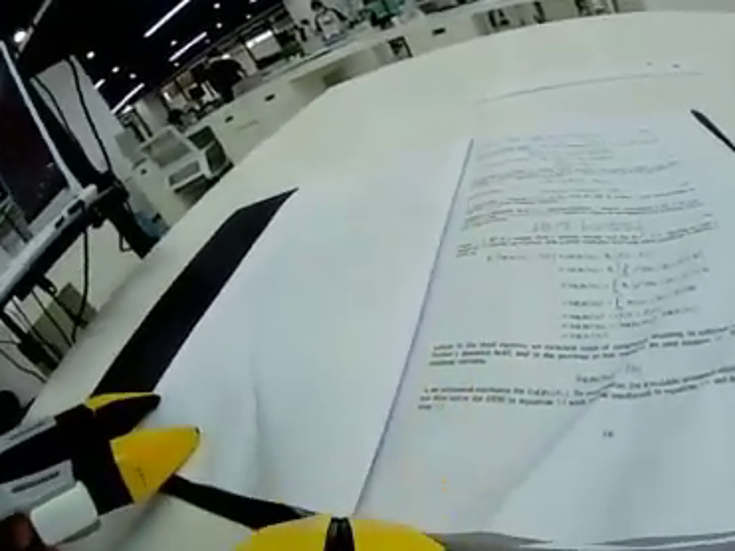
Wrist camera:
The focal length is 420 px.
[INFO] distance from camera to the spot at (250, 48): 529 cm
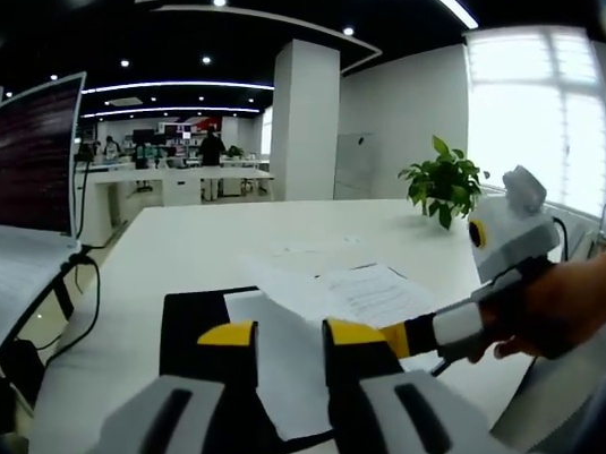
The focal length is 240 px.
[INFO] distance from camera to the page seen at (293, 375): 25 cm
